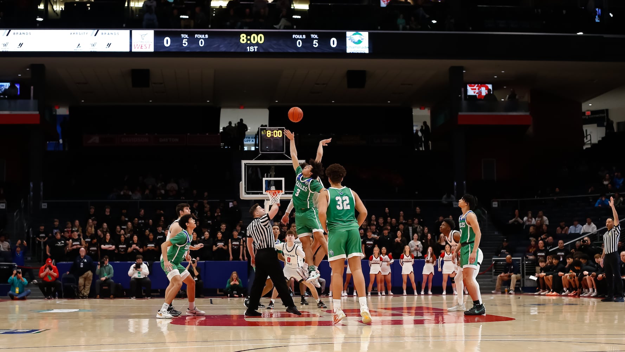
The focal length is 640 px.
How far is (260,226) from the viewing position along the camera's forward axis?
1048 cm

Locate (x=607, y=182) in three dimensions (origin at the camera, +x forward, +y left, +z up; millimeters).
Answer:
(26984, -12405, -273)

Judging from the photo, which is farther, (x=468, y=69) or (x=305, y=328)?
(x=468, y=69)

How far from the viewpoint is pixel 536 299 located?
1705cm

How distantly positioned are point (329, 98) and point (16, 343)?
1187 inches

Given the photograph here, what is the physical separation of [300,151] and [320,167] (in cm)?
2233

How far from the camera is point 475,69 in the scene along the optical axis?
29.6 meters

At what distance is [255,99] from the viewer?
37375 millimetres

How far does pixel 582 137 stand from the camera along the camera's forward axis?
36281 millimetres

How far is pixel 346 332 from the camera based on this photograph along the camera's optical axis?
8109 millimetres

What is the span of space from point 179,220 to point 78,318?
2515 millimetres

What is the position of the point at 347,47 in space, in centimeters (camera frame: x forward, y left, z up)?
(2706, -146, 540)

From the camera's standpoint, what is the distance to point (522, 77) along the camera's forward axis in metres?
32.0

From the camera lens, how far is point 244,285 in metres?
20.5

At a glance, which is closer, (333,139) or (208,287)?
(208,287)

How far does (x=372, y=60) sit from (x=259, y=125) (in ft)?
43.3

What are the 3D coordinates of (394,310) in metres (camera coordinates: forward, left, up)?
(12.29, -1.58, -2.58)

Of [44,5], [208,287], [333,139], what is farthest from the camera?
[333,139]

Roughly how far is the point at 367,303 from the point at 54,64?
19.6 meters

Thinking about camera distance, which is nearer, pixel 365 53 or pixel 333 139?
pixel 365 53

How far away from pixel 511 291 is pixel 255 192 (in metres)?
9.19

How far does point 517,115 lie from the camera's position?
30.0m

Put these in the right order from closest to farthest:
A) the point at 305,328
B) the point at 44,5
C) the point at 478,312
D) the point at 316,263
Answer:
the point at 305,328, the point at 478,312, the point at 316,263, the point at 44,5
